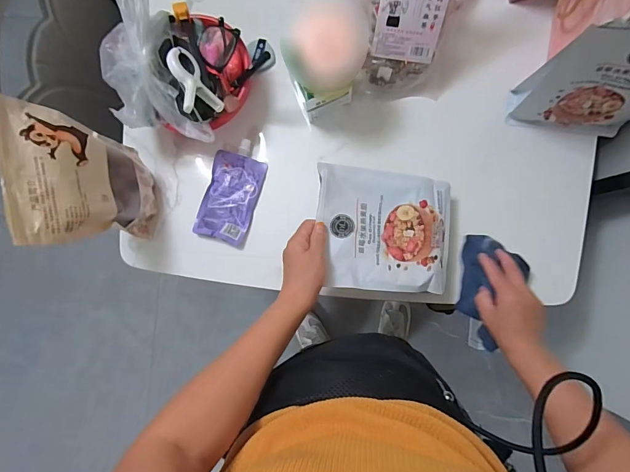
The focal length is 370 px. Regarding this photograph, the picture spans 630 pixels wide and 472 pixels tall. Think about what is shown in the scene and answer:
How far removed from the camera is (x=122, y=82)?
1.689 feet

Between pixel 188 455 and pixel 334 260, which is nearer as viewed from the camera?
pixel 188 455

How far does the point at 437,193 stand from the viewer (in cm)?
54.3

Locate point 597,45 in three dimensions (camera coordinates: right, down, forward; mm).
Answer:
(318, -215, 425)

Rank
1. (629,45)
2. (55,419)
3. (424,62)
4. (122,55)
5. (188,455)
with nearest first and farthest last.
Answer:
(188,455), (629,45), (122,55), (424,62), (55,419)

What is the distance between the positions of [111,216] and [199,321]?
95.8 cm

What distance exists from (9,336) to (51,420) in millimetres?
360

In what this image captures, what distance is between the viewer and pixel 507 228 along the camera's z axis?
0.651m

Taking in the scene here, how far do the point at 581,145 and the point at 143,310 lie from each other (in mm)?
1394

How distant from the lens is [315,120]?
2.005 feet

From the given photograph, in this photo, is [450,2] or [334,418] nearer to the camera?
[334,418]

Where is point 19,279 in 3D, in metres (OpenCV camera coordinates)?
(-1.114, 0.166, 1.380)

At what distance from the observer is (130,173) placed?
0.563 m

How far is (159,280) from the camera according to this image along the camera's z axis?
1366 mm

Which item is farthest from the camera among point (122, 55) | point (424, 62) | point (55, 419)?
point (55, 419)

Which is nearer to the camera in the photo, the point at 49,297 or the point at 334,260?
the point at 334,260

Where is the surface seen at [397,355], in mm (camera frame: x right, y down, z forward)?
(102, 149, 451)

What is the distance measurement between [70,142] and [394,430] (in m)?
0.511

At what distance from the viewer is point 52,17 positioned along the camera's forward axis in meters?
0.624

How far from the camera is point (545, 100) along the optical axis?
53.1 centimetres

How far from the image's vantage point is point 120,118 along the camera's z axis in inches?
21.87

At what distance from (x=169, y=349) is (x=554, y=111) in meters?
1.368

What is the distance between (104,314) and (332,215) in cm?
126.3
